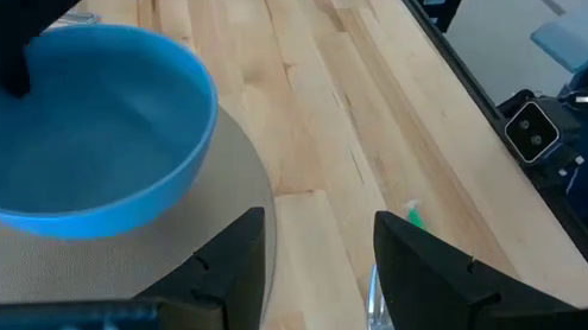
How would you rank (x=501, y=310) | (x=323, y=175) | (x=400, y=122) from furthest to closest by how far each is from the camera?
(x=400, y=122) > (x=323, y=175) > (x=501, y=310)

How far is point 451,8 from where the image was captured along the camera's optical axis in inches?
28.85

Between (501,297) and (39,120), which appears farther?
(39,120)

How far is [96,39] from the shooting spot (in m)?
0.255

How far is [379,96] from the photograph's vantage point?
395mm

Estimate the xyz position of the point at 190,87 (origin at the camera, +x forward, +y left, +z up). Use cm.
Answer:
(25.3, 6.8, 5.2)

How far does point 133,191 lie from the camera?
250mm

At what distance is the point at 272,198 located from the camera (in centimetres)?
31.5

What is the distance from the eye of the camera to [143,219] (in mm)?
216

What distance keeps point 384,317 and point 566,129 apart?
0.214 m

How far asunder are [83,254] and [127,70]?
0.445 ft

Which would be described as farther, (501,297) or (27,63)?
(27,63)

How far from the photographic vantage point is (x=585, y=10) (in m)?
0.667

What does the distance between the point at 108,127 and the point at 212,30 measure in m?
0.210

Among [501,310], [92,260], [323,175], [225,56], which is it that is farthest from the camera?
[225,56]

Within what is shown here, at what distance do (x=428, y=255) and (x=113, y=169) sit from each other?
23.5cm

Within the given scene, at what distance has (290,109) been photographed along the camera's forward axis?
1.225ft

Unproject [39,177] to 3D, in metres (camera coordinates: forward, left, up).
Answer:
(0.240, 0.161, -0.008)

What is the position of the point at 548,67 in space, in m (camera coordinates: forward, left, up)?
(1.747, -1.161, 0.448)

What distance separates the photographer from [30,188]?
233mm

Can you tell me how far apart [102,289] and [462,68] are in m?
0.413

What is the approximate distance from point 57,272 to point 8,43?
17.7 centimetres

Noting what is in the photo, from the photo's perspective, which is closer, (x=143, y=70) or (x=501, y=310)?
(x=501, y=310)
